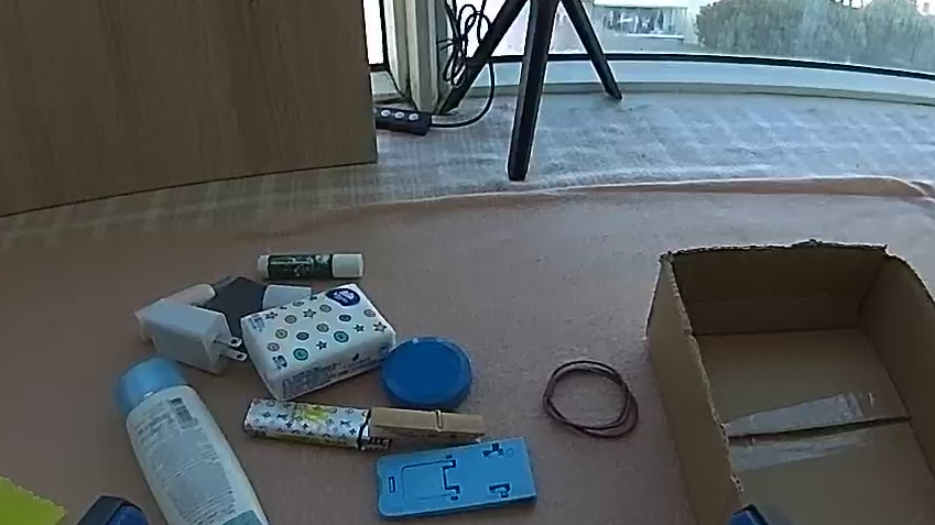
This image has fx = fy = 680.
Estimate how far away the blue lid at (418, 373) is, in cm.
37.8
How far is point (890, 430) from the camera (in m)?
0.328
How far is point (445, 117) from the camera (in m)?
0.617
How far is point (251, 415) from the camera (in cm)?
35.7
